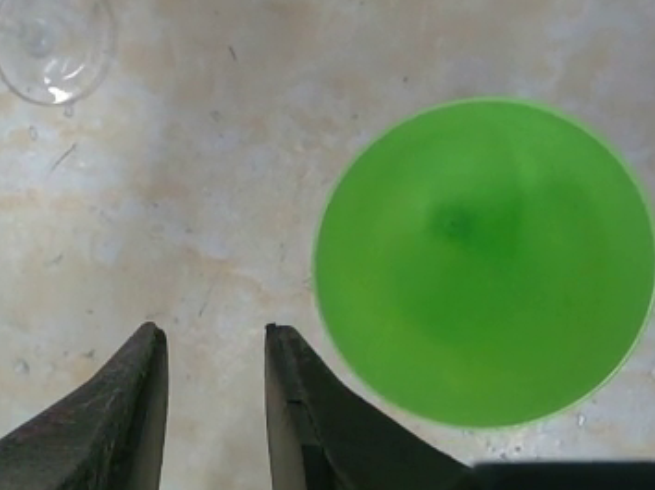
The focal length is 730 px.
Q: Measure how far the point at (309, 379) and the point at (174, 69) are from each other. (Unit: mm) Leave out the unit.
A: 277
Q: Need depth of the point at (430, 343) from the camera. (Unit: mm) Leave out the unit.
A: 198
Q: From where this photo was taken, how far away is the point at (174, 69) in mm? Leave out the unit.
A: 355
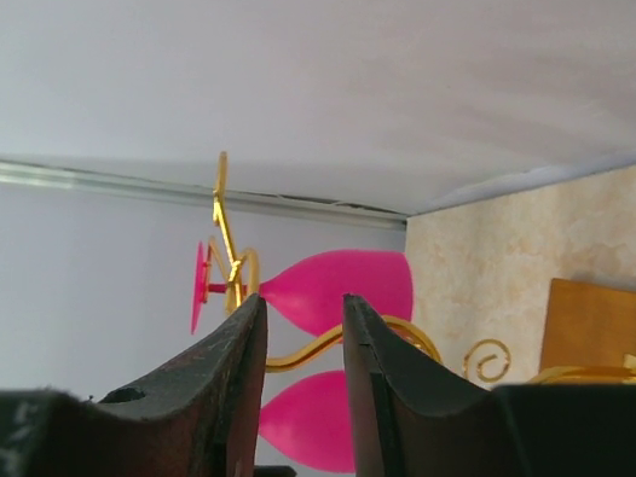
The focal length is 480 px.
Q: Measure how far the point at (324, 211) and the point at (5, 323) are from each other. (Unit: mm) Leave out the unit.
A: 573
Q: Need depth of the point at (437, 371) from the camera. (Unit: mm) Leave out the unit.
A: 85
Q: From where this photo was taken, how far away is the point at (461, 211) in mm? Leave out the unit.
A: 676
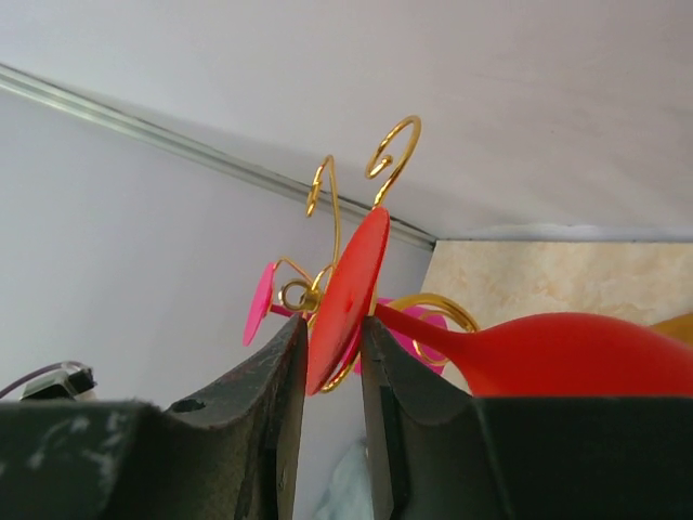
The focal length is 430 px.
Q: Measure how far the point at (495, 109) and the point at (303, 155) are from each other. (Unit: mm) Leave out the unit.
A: 357
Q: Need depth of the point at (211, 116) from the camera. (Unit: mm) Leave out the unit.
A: 588
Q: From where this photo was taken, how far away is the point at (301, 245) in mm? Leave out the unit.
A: 851
